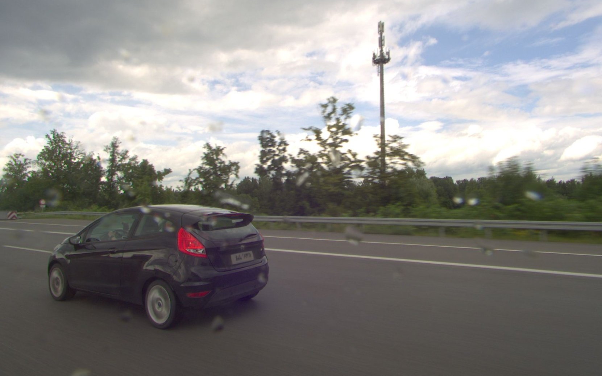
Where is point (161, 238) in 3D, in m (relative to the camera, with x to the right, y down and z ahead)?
(-1.90, 0.67, 4.84)

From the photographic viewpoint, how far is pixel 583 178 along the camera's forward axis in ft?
61.5

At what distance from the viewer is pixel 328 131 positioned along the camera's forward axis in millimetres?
27751

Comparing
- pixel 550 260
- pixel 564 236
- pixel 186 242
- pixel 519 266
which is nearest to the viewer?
pixel 186 242

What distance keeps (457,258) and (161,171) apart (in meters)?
44.7

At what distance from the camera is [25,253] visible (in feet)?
35.4

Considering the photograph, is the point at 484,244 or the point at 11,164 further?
the point at 11,164

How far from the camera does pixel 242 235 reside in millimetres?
3766

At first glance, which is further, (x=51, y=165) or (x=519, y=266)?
(x=51, y=165)

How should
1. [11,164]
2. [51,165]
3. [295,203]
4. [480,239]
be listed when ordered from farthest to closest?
[11,164], [51,165], [295,203], [480,239]

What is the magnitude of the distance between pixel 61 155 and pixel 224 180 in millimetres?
40542

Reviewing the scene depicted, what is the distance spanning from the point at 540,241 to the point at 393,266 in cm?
995

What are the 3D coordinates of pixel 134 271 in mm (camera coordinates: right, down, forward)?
(-2103, 1018, 4476)

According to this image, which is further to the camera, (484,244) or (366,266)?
(484,244)

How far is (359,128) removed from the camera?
2779 cm

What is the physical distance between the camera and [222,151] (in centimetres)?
3848

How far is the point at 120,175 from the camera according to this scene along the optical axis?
57.0 meters

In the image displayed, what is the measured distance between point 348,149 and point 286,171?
6.73 metres

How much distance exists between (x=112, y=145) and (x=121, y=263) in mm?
59364

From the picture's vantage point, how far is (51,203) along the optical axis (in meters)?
58.5

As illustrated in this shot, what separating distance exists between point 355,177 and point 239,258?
2397 cm

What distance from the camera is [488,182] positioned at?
2042 cm

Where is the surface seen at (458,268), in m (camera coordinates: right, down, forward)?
(3.66, 1.79, 8.21)
